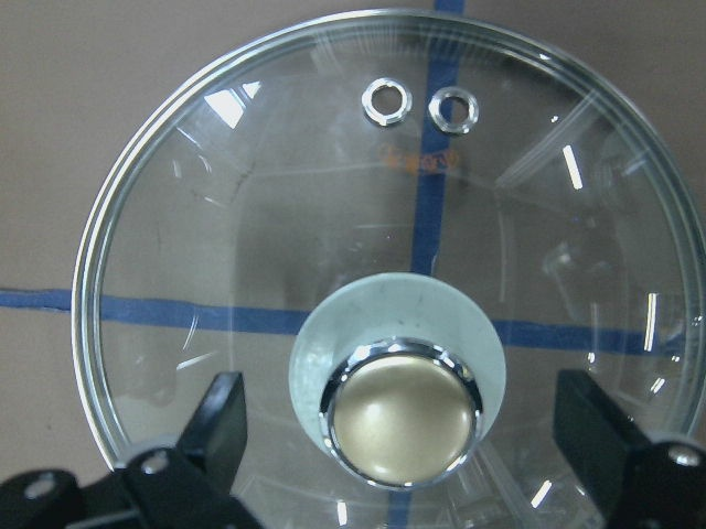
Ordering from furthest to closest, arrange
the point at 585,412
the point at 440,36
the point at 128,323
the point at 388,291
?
the point at 128,323 → the point at 440,36 → the point at 388,291 → the point at 585,412

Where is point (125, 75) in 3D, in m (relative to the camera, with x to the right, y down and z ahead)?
(-0.083, -0.066, 0.181)

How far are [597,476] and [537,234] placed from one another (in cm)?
9.7

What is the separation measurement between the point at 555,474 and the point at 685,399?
60 mm

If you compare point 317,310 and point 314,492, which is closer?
point 317,310

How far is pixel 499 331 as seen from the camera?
20.1cm

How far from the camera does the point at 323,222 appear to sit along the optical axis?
0.192m

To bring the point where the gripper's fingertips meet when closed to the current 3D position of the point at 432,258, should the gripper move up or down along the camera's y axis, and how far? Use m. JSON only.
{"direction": "up", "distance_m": 0.040}

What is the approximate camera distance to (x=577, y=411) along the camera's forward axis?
13.0 centimetres

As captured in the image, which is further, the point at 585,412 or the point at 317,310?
the point at 317,310

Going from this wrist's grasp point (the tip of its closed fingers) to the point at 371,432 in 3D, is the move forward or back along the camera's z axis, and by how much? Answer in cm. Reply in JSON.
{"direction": "back", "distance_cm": 2.3}

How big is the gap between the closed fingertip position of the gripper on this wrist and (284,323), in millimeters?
60

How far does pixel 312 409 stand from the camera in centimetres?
15.3

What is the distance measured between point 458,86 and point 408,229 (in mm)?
54

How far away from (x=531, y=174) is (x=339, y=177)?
0.231ft

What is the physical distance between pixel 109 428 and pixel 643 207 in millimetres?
220

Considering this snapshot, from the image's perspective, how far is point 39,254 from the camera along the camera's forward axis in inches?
7.64

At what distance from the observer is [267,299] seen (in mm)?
198

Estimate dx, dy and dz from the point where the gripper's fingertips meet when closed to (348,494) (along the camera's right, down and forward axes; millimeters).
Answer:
(-17, 58, 56)

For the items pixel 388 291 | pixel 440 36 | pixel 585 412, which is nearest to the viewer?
pixel 585 412

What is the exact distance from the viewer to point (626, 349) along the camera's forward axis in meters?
0.203

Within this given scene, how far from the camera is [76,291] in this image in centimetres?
19.0

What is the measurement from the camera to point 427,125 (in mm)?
185

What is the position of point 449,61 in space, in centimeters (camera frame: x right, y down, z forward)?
(3.1, -7.1, 18.1)

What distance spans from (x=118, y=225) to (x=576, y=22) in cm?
17.9

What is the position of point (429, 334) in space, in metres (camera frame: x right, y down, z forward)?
(0.019, 0.020, 0.144)

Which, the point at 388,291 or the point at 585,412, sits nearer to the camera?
the point at 585,412
